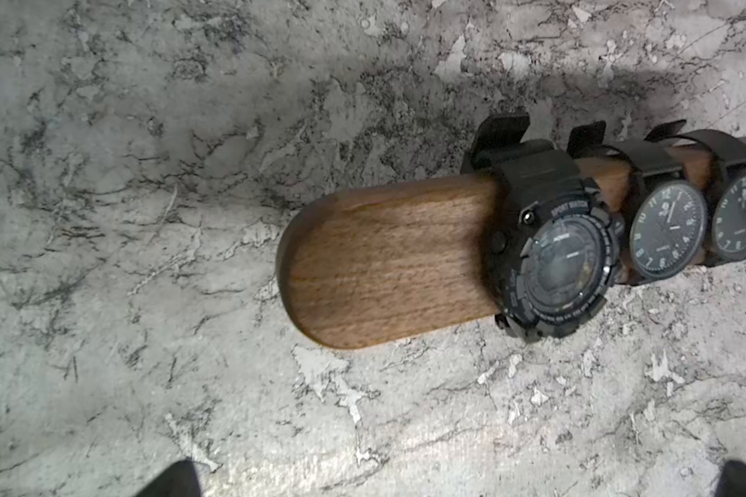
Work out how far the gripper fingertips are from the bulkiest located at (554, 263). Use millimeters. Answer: about 96 mm
